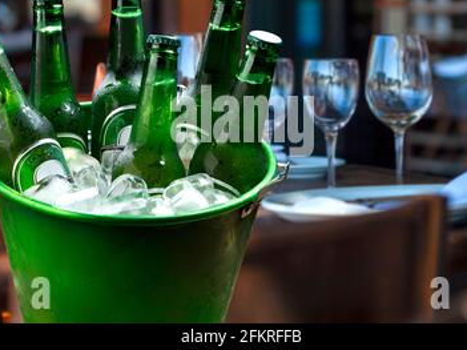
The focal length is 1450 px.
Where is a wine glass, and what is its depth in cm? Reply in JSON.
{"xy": [398, 84], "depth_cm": 194.7}
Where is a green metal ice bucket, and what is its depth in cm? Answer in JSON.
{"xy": [125, 258], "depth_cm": 111.3}
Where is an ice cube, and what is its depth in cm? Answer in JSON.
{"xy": [123, 206], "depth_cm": 112.8}
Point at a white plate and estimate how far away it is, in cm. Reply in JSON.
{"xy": [365, 193], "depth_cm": 175.5}
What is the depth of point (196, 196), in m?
1.162
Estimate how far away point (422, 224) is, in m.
1.022
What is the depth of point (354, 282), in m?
1.000
